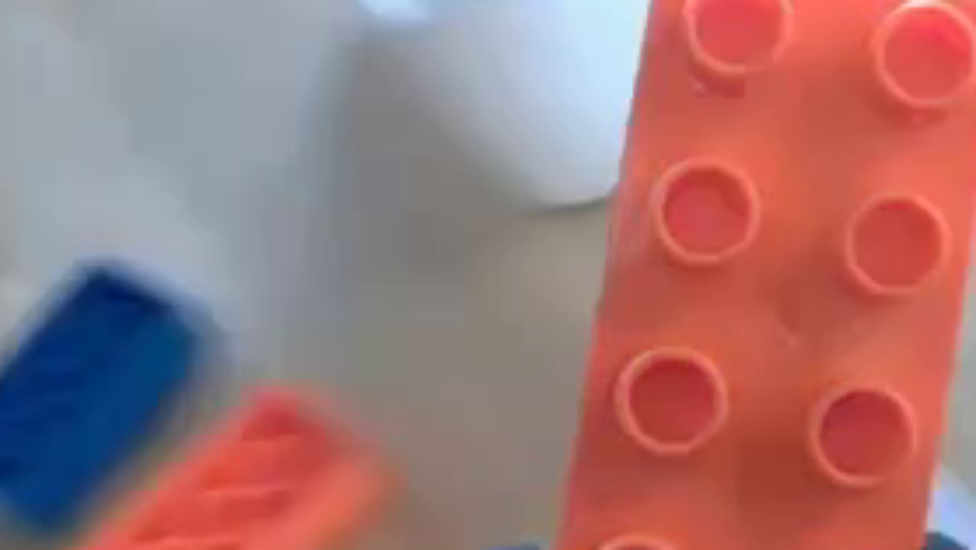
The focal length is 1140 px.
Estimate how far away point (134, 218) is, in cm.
32.4
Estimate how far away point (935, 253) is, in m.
0.099
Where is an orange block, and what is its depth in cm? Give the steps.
Position in the image: (823, 75)
Edges: (603, 297), (951, 358)
Size in the image = √((951 − 603)² + (358 − 297)²) = 353 px
True size ≈ 3.1 cm
Distance from the camera = focal length × true size ÷ size in the image = 1140 × 3.1 ÷ 353 = 10.0 cm
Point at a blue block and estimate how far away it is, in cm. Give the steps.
Position in the image: (61, 411)
Edges: (20, 343), (136, 450)
Size in the image = √((136 − 20)² + (450 − 343)²) = 158 px
True size ≈ 3.9 cm
Distance from the camera = focal length × true size ÷ size in the image = 1140 × 3.9 ÷ 158 = 28.1 cm
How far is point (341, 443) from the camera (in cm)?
25.2
